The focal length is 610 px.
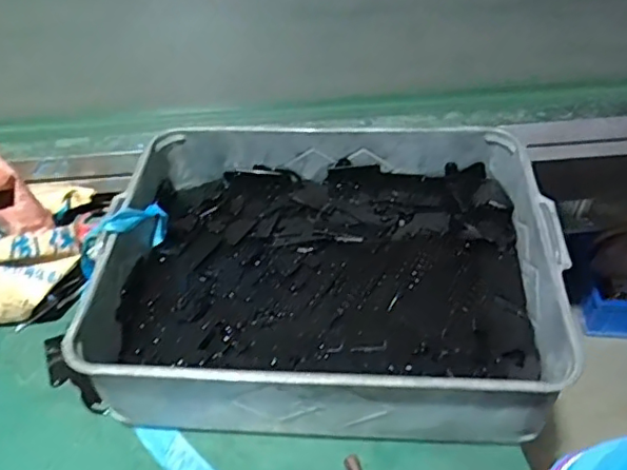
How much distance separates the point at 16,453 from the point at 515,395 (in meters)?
0.518

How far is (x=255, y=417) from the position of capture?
63.2 cm

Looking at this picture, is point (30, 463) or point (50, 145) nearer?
point (30, 463)

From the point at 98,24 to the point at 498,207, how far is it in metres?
1.016

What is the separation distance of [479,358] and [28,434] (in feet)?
1.635

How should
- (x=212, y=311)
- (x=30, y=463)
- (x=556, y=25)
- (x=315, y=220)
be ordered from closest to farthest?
(x=30, y=463)
(x=212, y=311)
(x=315, y=220)
(x=556, y=25)

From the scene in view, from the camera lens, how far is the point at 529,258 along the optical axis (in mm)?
692

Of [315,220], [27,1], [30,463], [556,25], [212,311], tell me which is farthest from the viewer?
[27,1]

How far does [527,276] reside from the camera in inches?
27.65

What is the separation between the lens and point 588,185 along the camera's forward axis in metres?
0.992

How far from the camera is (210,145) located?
832 millimetres

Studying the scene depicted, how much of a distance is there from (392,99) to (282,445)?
0.531 m

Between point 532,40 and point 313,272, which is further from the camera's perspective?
point 532,40

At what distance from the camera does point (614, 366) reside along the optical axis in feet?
4.535

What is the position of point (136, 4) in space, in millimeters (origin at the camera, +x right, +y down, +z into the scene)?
(-391, -508, 1338)

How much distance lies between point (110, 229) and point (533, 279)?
47.8cm

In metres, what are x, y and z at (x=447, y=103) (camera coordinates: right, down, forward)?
(0.195, -0.192, 0.891)

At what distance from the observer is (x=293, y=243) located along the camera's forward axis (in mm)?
782

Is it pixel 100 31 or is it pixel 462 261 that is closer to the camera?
pixel 462 261

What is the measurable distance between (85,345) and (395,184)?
455mm

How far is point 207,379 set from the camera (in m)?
0.569

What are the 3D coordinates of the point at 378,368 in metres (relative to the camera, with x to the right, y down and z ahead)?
(0.071, 0.146, 0.664)

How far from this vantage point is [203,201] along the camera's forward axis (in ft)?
2.798
